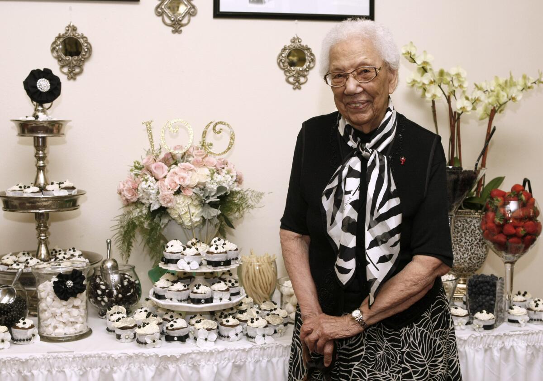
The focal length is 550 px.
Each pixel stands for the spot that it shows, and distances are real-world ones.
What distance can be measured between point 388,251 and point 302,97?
102cm

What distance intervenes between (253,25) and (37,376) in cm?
144

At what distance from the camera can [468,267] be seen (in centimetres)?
205

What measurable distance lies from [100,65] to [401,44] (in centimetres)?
119

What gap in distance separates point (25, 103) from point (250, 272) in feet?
3.47

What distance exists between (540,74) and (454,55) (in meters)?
0.35

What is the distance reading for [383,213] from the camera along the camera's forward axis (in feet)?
4.42

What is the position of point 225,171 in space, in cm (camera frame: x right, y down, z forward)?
(-16, -7, 191)

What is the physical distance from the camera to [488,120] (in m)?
2.25

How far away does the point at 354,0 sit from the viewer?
7.21 feet

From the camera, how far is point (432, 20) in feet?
7.43

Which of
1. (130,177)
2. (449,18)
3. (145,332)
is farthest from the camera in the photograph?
(449,18)

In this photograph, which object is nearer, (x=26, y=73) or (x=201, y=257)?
(x=201, y=257)

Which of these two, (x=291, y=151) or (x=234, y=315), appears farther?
(x=291, y=151)

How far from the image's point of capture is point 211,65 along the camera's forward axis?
2156mm

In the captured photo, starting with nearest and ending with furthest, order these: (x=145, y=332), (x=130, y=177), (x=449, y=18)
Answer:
1. (x=145, y=332)
2. (x=130, y=177)
3. (x=449, y=18)

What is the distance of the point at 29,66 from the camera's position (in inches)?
81.4

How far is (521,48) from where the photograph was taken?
232 centimetres

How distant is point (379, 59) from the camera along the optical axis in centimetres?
138

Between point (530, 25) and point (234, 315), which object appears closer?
point (234, 315)

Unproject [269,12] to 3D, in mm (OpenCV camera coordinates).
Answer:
(-8, -693, 2152)

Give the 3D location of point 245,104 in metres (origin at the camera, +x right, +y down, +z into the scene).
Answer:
(-0.10, -0.34, 2.19)

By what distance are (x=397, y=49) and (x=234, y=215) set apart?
1004 millimetres
